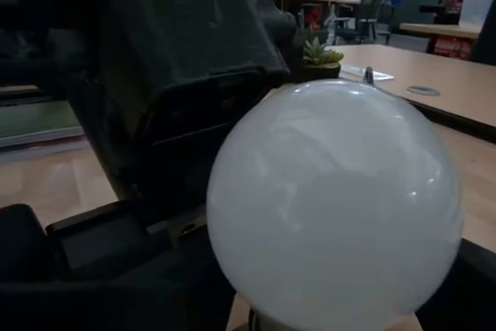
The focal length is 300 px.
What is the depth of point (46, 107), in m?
0.421
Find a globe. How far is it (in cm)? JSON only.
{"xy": [335, 207], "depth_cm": 5.9}
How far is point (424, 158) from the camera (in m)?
0.064
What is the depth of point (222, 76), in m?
0.088
